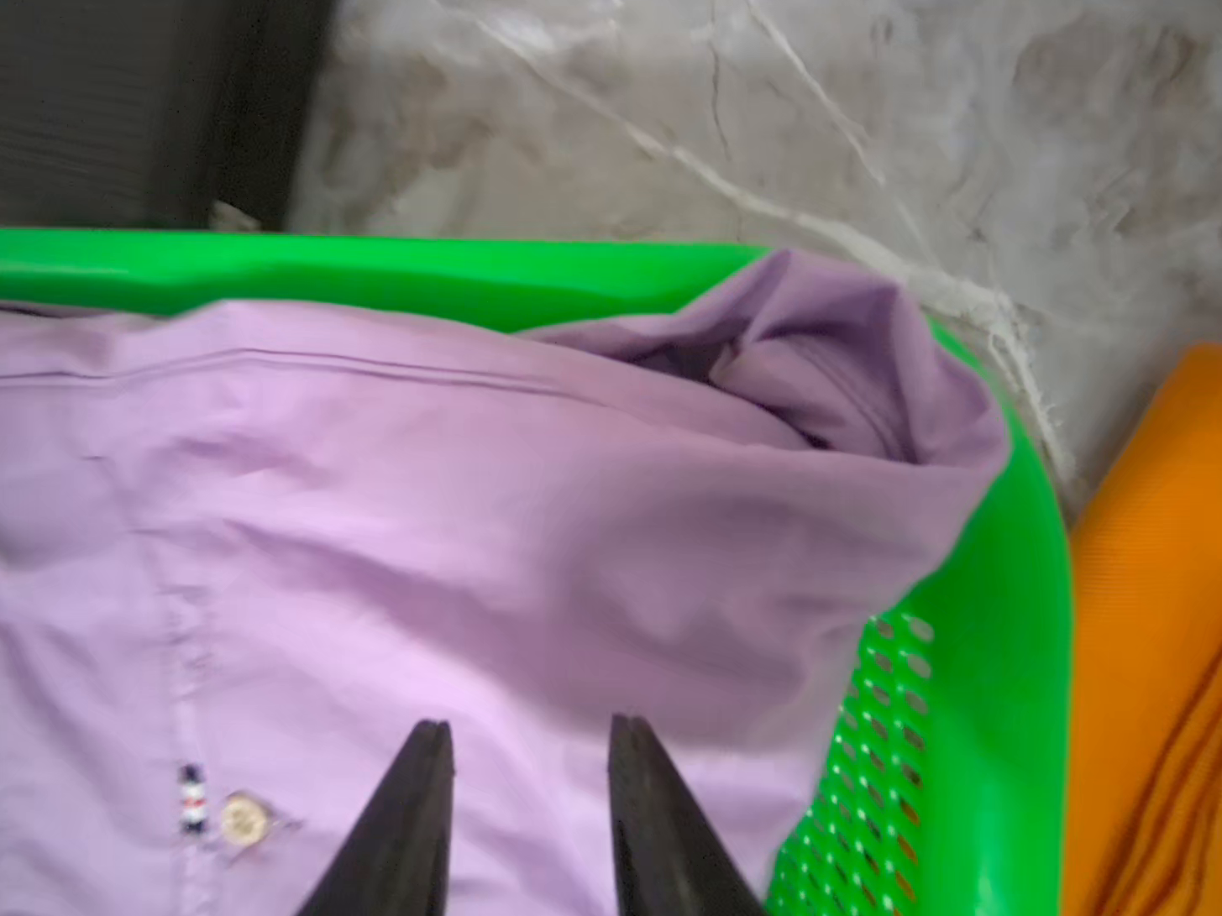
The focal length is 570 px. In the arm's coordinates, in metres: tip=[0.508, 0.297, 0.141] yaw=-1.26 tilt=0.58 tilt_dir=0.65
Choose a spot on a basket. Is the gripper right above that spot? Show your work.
Basket: at (923, 846)
Where the gripper would land: (571, 673)
Error right in the image ≈ 0.074 m
Error up in the image ≈ -0.028 m
Image right, in the arm's axes = (cos(yaw), sin(yaw)) = (cos(-1.26), sin(-1.26)) = (0.306, -0.952)
Image up, in the arm's axes = (-sin(yaw), cos(yaw)) = (0.952, 0.306)
Move = error right × image right + error up × image up = 0.074 × (0.306, -0.952) + (-0.028) × (0.952, 0.306) = (-0.004, -0.079) m
Goal = tip + move = (0.508, 0.297) + (-0.004, -0.079) = (0.504, 0.218) m
Distance to move = √((-0.004)² + (-0.079)²) = 0.079 m
Lined up (within 0.02 m)? 0.079 ≥ 0.02, so no
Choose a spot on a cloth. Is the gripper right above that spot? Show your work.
Cloth: at (301, 525)
Where the gripper would land: (571, 673)
Error right in the image ≈ -0.065 m
Error up in the image ≈ 0.031 m
Image right, in the arm's axes = (cos(yaw), sin(yaw)) = (cos(-1.26), sin(-1.26)) = (0.306, -0.952)
Image up, in the arm's axes = (-sin(yaw), cos(yaw)) = (0.952, 0.306)
Move = error right × image right + error up × image up = -0.065 × (0.306, -0.952) + 0.031 × (0.952, 0.306) = (0.010, 0.071) m
Goal = tip + move = (0.508, 0.297) + (0.010, 0.071) = (0.518, 0.368) m
Distance to move = √(0.010² + 0.071²) = 0.072 m
Lined up (within 0.02 m)? 0.072 ≥ 0.02, so no
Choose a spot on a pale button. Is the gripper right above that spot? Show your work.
Pale button: at (245, 815)
Where the gripper would land: (571, 673)
Error right in the image ≈ -0.092 m
Error up in the image ≈ -0.046 m
Image right, in the arm's axes = (cos(yaw), sin(yaw)) = (cos(-1.26), sin(-1.26)) = (0.306, -0.952)
Image up, in the arm's axes = (-sin(yaw), cos(yaw)) = (0.952, 0.306)
Move = error right × image right + error up × image up = -0.092 × (0.306, -0.952) + (-0.046) × (0.952, 0.306) = (-0.072, 0.074) m
Goal = tip + move = (0.508, 0.297) + (-0.072, 0.074) = (0.436, 0.371) m
Distance to move = √((-0.072)² + 0.074²) = 0.103 m
Lined up (within 0.02 m)? 0.103 ≥ 0.02, so no
